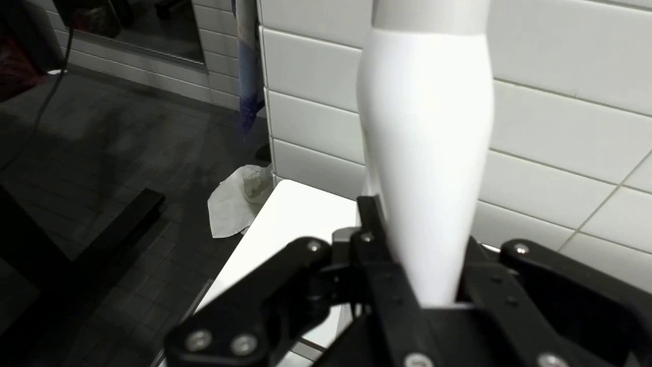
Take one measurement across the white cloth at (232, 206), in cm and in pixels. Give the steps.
True size ≈ 23.6 cm
Edges: (213, 237), (258, 166)
Size in the image = sqrt((258 - 213)^2 + (237 - 166)^2) = 84 px
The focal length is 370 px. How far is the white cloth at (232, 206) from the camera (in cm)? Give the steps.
Depth = focal length * true size / size in the image = 370 * 23.6 / 84 = 104.0 cm
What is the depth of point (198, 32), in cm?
121.3
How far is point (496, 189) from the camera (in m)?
0.407
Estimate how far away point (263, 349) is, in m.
0.085
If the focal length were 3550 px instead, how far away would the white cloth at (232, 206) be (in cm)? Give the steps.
Depth = focal length * true size / size in the image = 3550 * 23.6 / 84 = 997.4 cm
